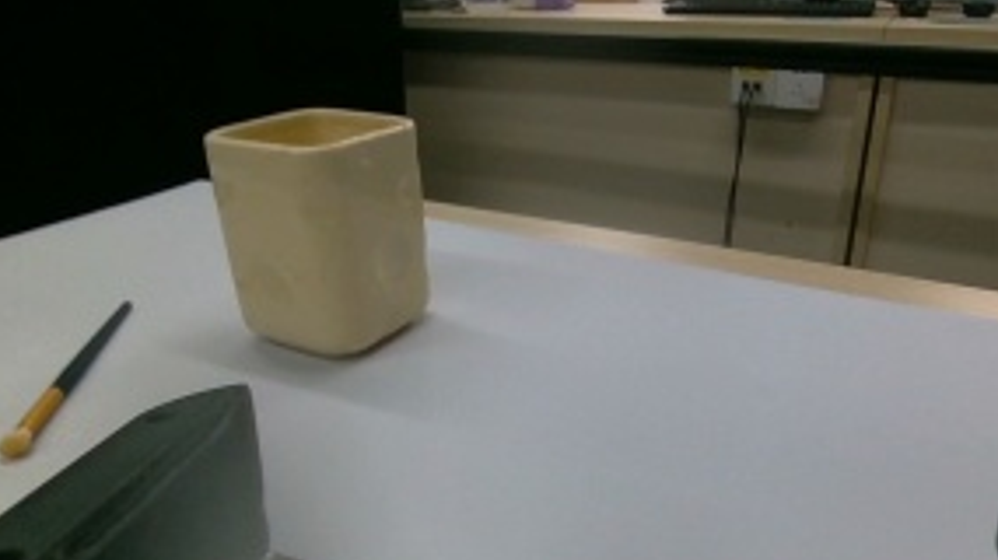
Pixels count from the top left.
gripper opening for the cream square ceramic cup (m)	0.10
